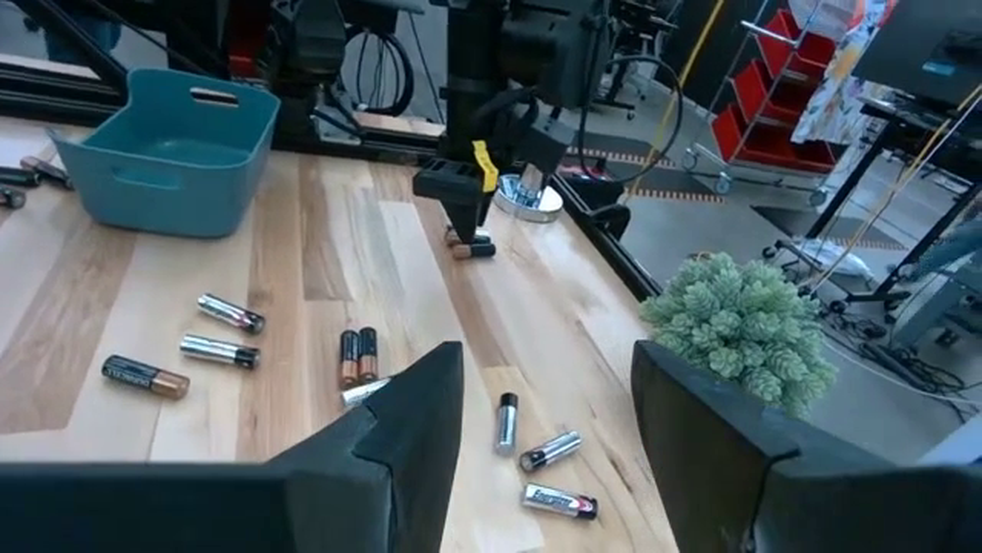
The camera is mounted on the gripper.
**Move the jaws to point at the black-and-silver battery seen at <560, 446>: how far each way in mm? No need to be exact.**
33 millimetres right, 181 millimetres down

**Work out how far the gripper fingertips are from the dark copper-ended battery seen at <349, 337>. Give it in mm. No need to be exact.**
302 millimetres

**Does the dark cylindrical battery seen at <169, 384> lie on the left-hand or right-hand side of the gripper?**
left

**Forward distance along the gripper's pointing direction, fingertips to the black-and-silver battery seen at <560, 446> in mm? No need to be exact.**
194 millimetres

**Report the distance the dark cylindrical battery seen at <169, 384> lies ahead of the fingertips along the gripper's heading. Give it in mm. No need to be exact.**
168 millimetres

